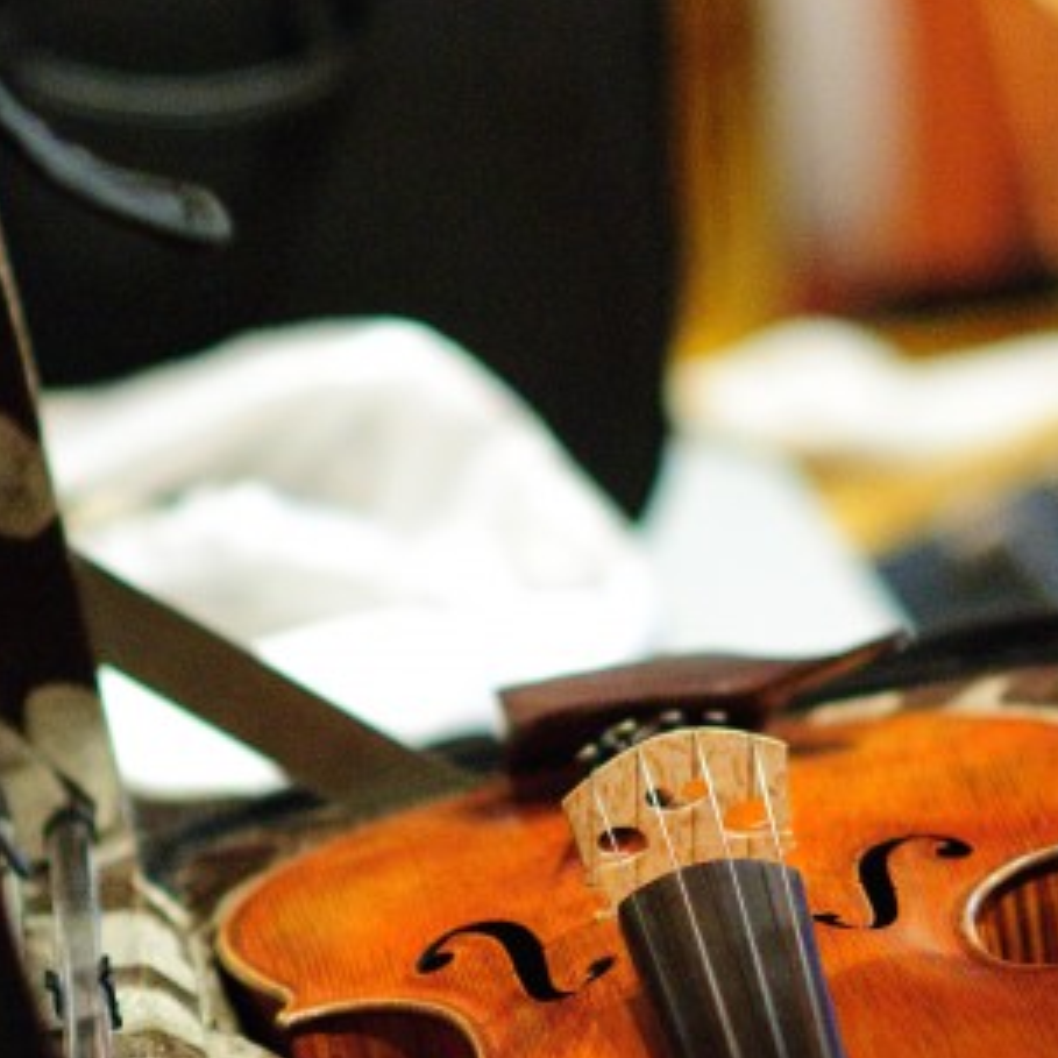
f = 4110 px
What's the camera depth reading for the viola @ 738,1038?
0.87 metres
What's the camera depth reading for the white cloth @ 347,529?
1.37 metres
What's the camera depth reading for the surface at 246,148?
1.55 metres
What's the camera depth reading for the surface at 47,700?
1.04 metres
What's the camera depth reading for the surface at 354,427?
1.43 metres
